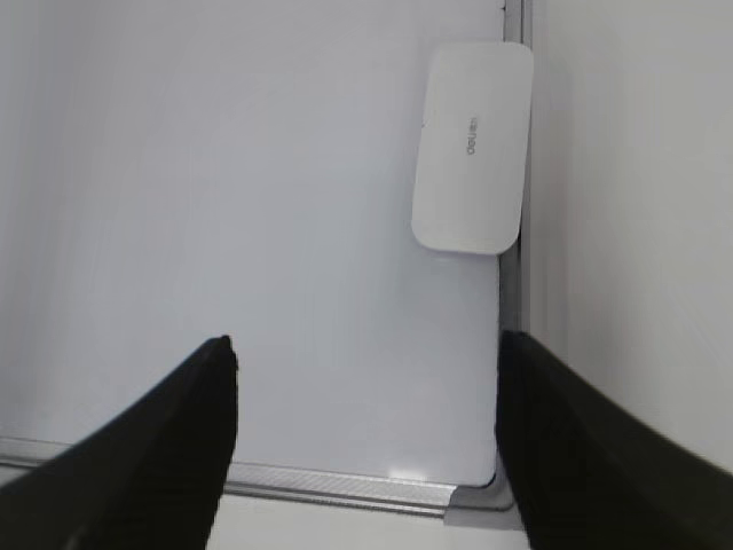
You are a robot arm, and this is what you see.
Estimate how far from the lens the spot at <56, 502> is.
Estimated at 6.5 centimetres.
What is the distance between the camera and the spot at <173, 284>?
Roughly 37.4 centimetres from the viewpoint.
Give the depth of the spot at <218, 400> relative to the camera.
It's roughly 10.4 centimetres from the lens.
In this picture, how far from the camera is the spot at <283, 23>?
40.4 centimetres.
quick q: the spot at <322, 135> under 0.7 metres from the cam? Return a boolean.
True
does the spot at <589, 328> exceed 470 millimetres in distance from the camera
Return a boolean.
False
